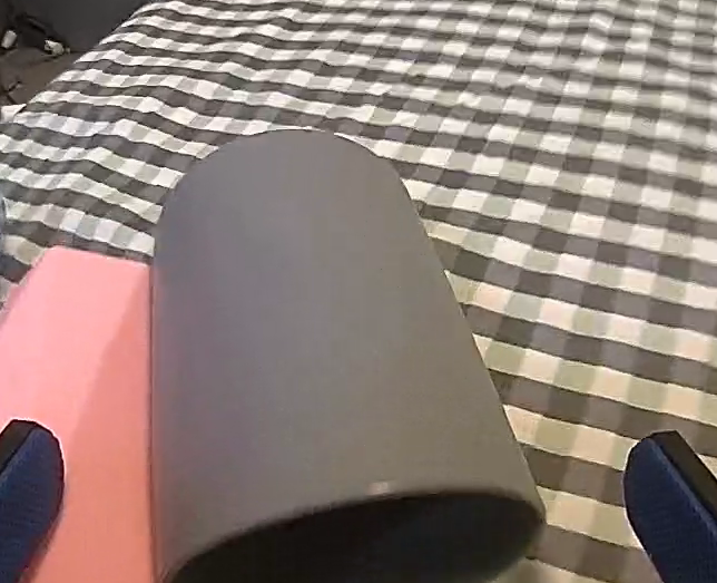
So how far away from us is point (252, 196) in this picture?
143 mm.
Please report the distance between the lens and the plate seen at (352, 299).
This photo doesn't show any plate.
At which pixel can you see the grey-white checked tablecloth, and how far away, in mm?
(627, 198), 214 mm
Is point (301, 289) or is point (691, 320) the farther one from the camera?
That would be point (691, 320).
